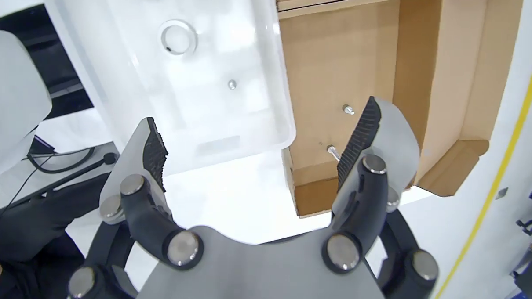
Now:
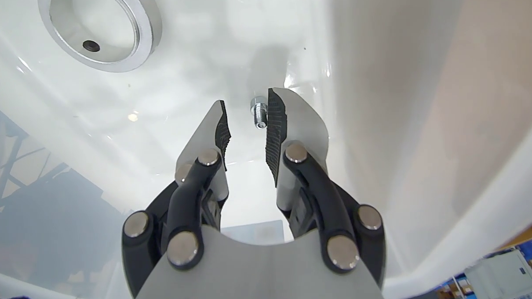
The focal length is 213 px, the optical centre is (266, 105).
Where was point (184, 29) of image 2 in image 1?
[205, 46]
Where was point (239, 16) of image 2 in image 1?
[226, 43]
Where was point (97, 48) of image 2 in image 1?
[169, 50]
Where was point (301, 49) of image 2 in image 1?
[249, 57]
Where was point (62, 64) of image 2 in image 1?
[148, 56]
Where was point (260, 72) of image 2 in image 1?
[233, 66]
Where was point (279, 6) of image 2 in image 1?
[241, 40]
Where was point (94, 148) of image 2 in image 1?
[142, 105]
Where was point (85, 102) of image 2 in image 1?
[150, 76]
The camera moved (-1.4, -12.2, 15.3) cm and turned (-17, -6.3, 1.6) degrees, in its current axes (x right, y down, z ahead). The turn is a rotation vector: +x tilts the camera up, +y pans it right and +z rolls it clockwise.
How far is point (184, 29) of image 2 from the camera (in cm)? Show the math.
Match in image 1: (205, 46)
Lens distortion: small
Corrected for the turn = (205, 46) rotated by (17, 6.3, -1.6) degrees = (221, -26)
Disparity in y = -26 - 29 = -55 px
Pixels from centre = -26 - 105 = -131 px
Depth = (focal length × move down - pixels from centre × move ahead) / disparity = (213 × (-12.2) - (-131) × 15.3) / (-55) = (-2598.6 - (-2004.3)) / (-55) = -594.3 / (-55) = 10.8 cm
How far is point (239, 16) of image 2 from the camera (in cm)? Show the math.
Match in image 1: (226, 43)
Lens distortion: small
Corrected for the turn = (226, 43) rotated by (17, 6.3, -1.6) degrees = (243, -32)
Disparity in y = -32 - 16 = -48 px
Pixels from centre = -32 - 105 = -137 px
Depth = (focal length × move down - pixels from centre × move ahead) / disparity = (213 × (-12.2) - (-137) × 15.3) / (-48) = (-2598.6 - (-2096.1)) / (-48) = -502.5 / (-48) = 10.5 cm
